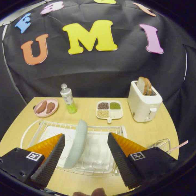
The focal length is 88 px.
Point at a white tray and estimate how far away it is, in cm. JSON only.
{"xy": [109, 109], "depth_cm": 55.7}
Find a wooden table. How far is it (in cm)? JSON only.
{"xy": [150, 130], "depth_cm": 36.8}
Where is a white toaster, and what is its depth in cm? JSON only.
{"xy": [144, 104], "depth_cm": 35.2}
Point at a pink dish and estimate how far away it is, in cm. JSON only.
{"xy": [46, 107], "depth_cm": 63.1}
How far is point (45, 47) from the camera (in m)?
0.509
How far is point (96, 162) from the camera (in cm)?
27.1
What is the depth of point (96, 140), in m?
0.376
